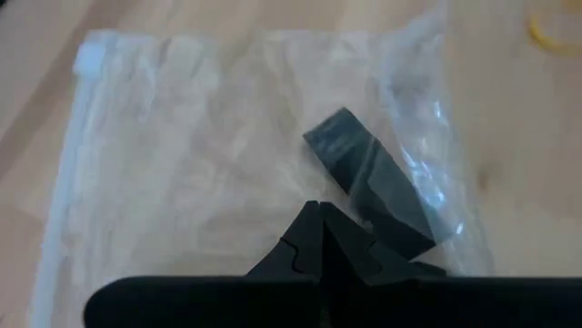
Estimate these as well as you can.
Of the spot at 276,29 and the spot at 282,289, the one sitting further away is the spot at 276,29.
From where the picture was taken, the spot at 492,234 is about 0.10 m away.
Of the spot at 454,262 and the spot at 170,39, the one nearer the lens is the spot at 454,262.
The spot at 64,86 sits 0.14 m from the camera.
From the look of it, the spot at 229,133 is 0.12 m from the camera.
A straight line from the spot at 454,262 to the spot at 64,86 would be 0.18 m long.
